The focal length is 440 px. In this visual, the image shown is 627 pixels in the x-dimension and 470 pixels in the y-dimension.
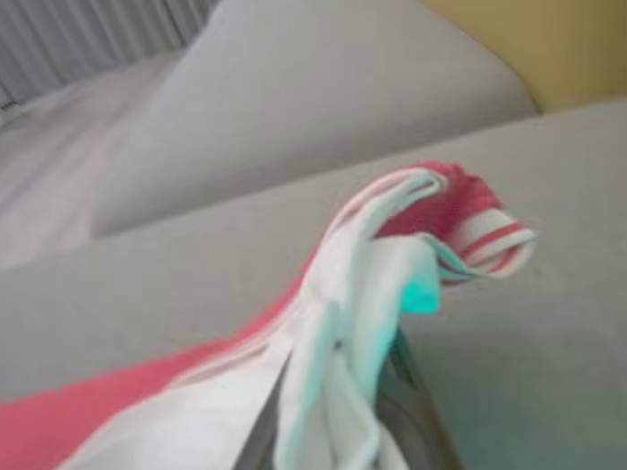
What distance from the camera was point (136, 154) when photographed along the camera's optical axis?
0.59 m

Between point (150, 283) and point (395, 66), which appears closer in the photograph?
point (150, 283)

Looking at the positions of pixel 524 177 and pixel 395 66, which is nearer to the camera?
pixel 524 177

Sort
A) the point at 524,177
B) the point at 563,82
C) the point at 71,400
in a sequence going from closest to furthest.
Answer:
the point at 71,400 < the point at 524,177 < the point at 563,82

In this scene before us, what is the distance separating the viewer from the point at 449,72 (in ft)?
1.71

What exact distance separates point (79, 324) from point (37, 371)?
3.5 cm

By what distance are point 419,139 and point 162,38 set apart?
3.42 meters

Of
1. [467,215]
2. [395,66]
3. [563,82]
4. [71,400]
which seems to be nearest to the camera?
[467,215]

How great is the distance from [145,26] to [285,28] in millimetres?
2940

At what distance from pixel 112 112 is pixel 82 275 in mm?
2362

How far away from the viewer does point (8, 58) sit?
345.8 centimetres

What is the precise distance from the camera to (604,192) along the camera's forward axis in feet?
0.76

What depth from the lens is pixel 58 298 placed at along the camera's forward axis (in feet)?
0.99

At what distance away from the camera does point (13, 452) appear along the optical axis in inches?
6.98

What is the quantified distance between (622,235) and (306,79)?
1.512 feet

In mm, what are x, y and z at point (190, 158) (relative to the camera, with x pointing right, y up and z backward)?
(-141, 87, -538)

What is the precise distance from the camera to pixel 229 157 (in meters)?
0.52

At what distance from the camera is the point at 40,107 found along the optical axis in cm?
321.3

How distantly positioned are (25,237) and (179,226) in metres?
1.36

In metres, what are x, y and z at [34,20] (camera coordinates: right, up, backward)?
(-1.919, 1.474, -3.333)

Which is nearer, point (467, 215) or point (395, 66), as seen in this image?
point (467, 215)

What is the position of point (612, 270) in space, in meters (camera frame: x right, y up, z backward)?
(0.131, -0.015, -0.185)

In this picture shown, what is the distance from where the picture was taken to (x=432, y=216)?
5.45 inches
